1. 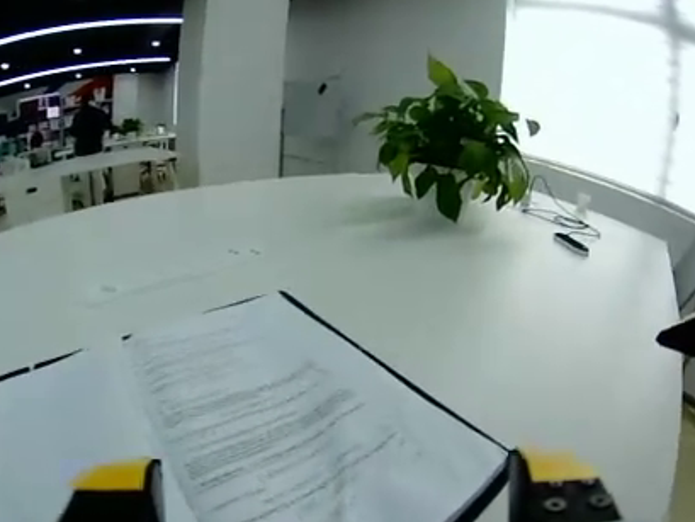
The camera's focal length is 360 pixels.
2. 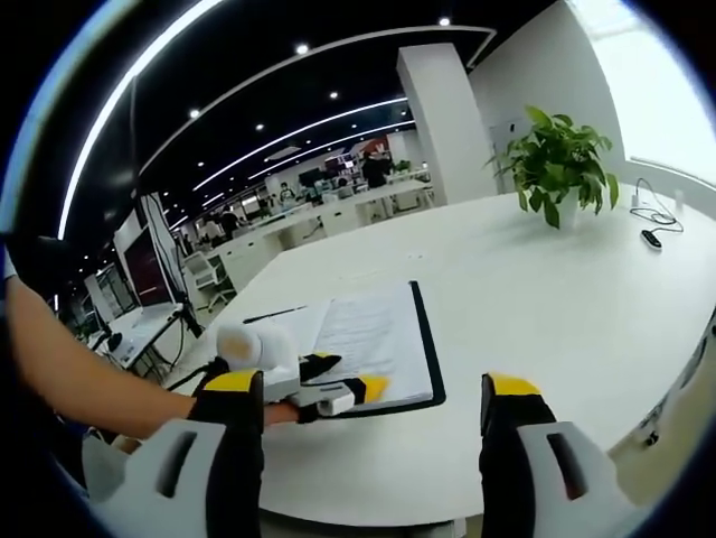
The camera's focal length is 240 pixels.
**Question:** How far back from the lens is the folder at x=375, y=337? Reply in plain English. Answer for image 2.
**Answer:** I'd say 37 cm.

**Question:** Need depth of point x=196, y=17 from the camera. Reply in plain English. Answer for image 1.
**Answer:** I'd say 220 cm.

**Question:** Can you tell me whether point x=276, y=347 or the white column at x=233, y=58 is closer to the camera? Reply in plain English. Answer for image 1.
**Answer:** Point x=276, y=347 is nearer the lens.

